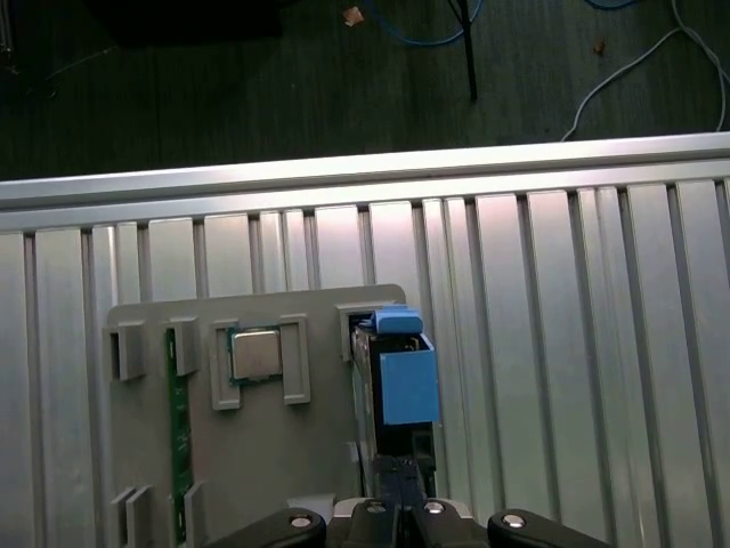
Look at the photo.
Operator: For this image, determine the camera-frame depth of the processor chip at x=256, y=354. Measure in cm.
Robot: The processor chip at x=256, y=354 sits about 30 centimetres away.
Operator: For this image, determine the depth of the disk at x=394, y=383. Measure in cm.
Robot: The disk at x=394, y=383 sits about 16 centimetres away.
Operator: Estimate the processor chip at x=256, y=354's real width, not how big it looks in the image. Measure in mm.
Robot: roughly 31 millimetres
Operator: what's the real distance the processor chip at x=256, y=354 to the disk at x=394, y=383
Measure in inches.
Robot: Straight line: 6 inches.
